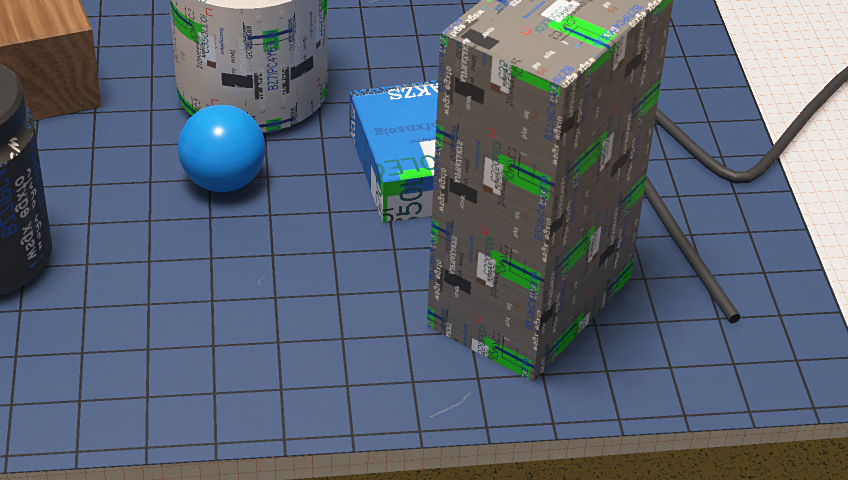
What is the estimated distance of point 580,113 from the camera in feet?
2.251

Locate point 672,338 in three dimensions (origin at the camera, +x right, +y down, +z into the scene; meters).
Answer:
(0.114, 0.045, 0.796)

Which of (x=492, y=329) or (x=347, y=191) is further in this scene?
(x=347, y=191)

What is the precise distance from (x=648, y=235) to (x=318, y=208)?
0.532 ft

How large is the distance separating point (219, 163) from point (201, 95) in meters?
0.061

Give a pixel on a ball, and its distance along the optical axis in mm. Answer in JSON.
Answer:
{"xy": [221, 148], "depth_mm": 832}

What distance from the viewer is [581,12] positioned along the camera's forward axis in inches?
27.51

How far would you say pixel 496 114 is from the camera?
0.693 meters

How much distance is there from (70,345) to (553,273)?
22.1 cm

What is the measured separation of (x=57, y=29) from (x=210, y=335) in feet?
0.628

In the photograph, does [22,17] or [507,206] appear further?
[22,17]

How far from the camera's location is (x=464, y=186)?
2.388ft

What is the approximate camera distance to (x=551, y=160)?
68.8cm

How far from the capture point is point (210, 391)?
2.501 ft

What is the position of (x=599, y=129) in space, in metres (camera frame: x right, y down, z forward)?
(0.072, -0.045, 0.710)

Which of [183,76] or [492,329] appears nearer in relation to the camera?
[492,329]

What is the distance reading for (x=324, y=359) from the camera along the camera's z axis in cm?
77.9

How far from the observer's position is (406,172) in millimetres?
835
